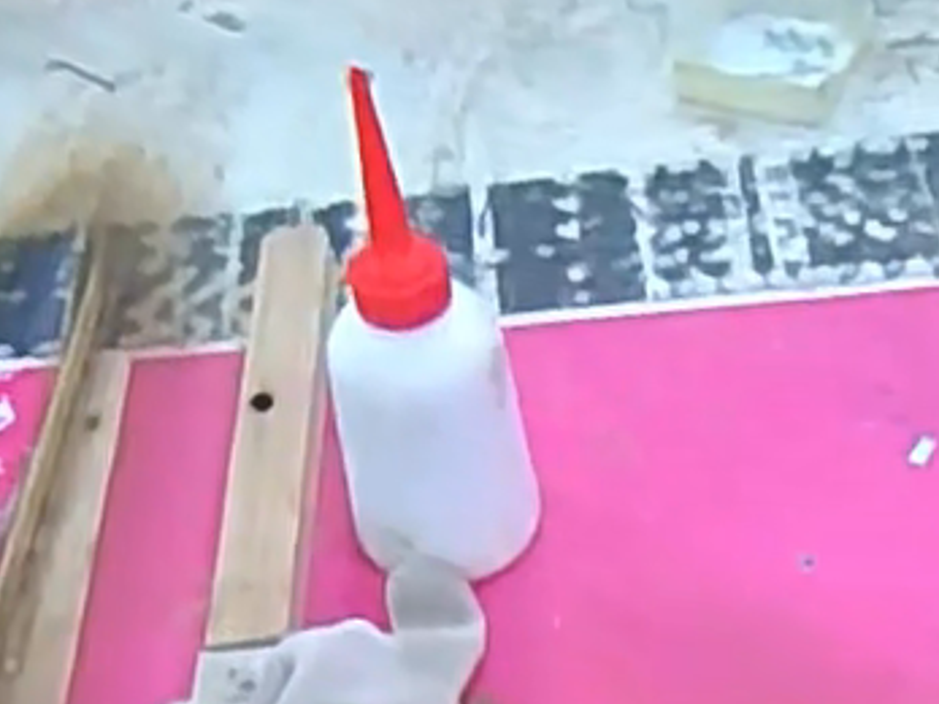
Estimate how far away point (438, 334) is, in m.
0.502
